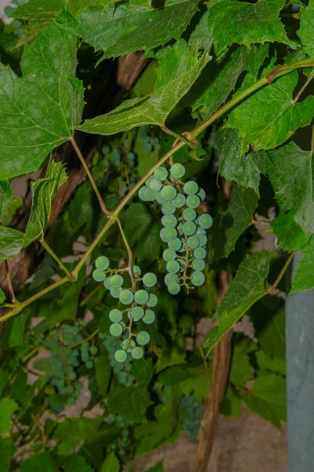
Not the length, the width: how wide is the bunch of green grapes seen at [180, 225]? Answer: About 0.044 metres.
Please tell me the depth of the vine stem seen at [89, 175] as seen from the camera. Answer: About 0.639 metres.
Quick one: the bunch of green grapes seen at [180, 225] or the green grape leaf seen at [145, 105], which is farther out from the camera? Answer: The bunch of green grapes.
